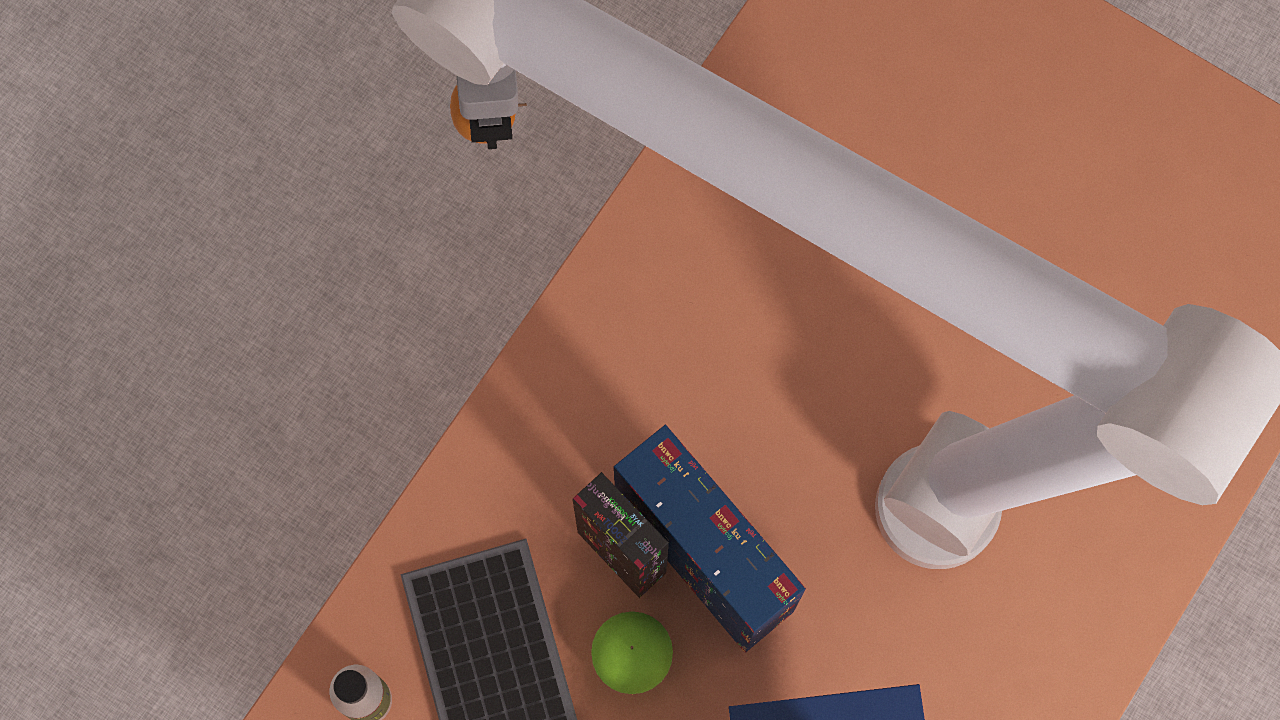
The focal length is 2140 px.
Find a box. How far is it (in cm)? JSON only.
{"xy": [709, 539], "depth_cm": 198.5}
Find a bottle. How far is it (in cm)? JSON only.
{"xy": [360, 693], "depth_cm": 197.9}
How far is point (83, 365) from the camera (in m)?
2.831
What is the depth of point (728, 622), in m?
2.069
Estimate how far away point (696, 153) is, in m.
1.567
